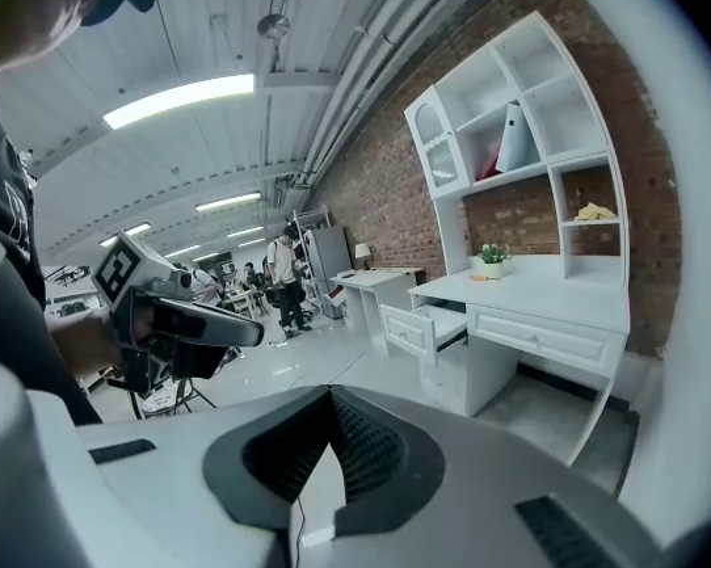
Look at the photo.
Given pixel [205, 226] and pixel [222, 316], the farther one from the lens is pixel [205, 226].
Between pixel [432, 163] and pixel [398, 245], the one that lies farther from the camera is pixel [398, 245].
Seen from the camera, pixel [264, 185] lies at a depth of 3.7m.
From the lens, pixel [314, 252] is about 3.1m away.
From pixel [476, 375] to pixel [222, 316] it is 1.2m.
